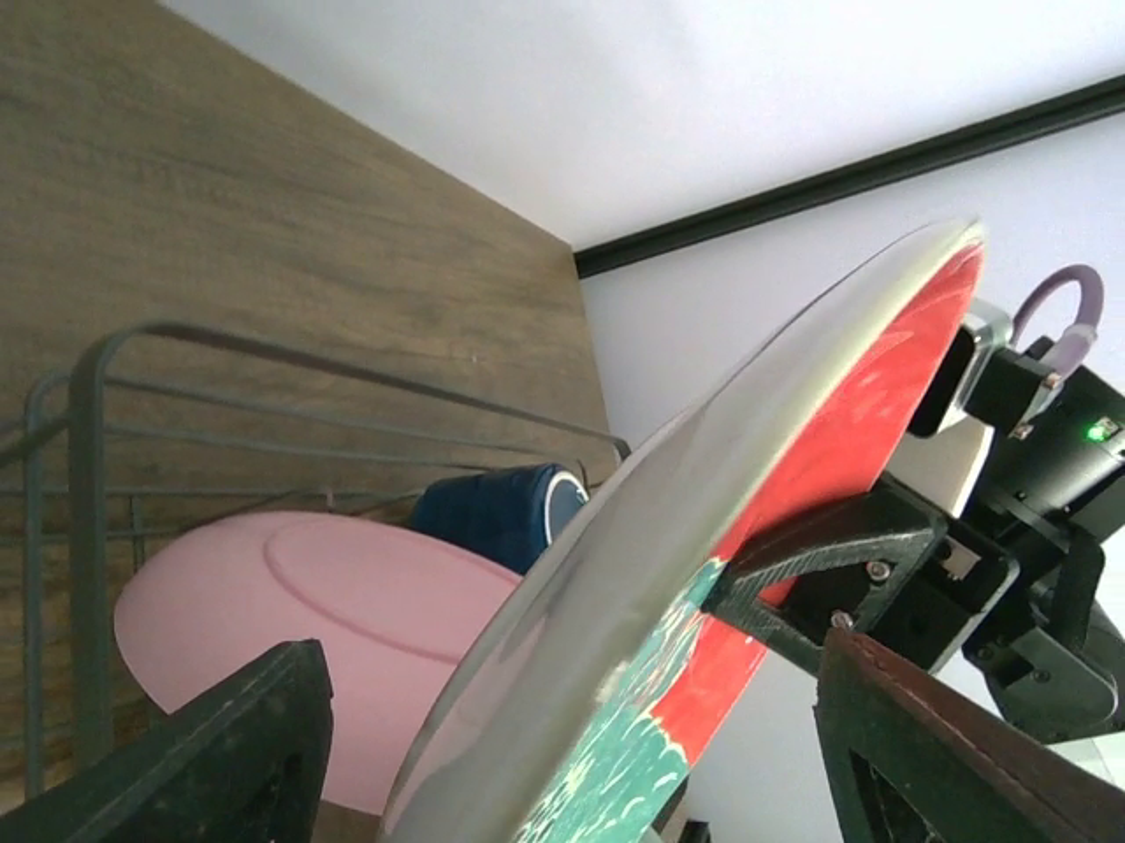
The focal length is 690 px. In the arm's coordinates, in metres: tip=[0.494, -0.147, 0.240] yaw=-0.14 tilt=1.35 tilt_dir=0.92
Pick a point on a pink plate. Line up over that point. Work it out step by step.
Pink plate: pixel (396, 601)
Spot straight below the gripper: (69, 736)
Error right in the image ≈ 0.095 m
Error up in the image ≈ 0.057 m
Image right, in the arm's axes = (cos(yaw), sin(yaw)) = (cos(-0.14), sin(-0.14)) = (0.990, -0.140)
Image up, in the arm's axes = (-sin(yaw), cos(yaw)) = (0.140, 0.990)
Move = error right × image right + error up × image up = 0.095 × (0.990, -0.140) + 0.057 × (0.140, 0.990) = (0.102, 0.043) m
Goal = tip + move = (0.494, -0.147) + (0.102, 0.043) = (0.596, -0.104) m
Length of the move = √(0.102² + 0.043²) = 0.111 m
Lined up already (within 0.02 m)? 0.111 ≥ 0.02, so no
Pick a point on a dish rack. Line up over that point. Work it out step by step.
Dish rack: pixel (118, 452)
Spot straight below the gripper: (69, 736)
Error right in the image ≈ 0.045 m
Error up in the image ≈ 0.119 m
Image right, in the arm's axes = (cos(yaw), sin(yaw)) = (cos(-0.14), sin(-0.14)) = (0.990, -0.140)
Image up, in the arm's axes = (-sin(yaw), cos(yaw)) = (0.140, 0.990)
Move = error right × image right + error up × image up = 0.045 × (0.990, -0.140) + 0.119 × (0.140, 0.990) = (0.061, 0.112) m
Goal = tip + move = (0.494, -0.147) + (0.061, 0.112) = (0.555, -0.035) m
Length of the move = √(0.061² + 0.112²) = 0.128 m
Lined up already (within 0.02 m)? 0.128 ≥ 0.02, so no
